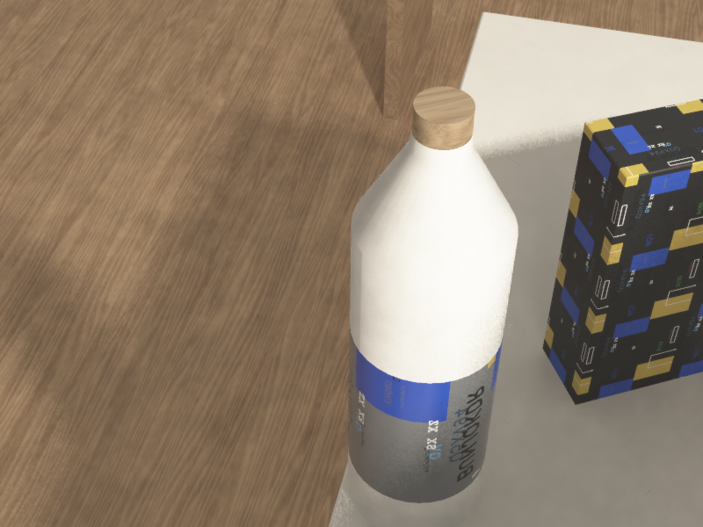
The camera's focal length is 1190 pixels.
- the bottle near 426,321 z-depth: 61.6 cm.
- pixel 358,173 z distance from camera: 244.7 cm.
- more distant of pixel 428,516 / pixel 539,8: Pixel 539,8.
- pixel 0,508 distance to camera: 186.3 cm.
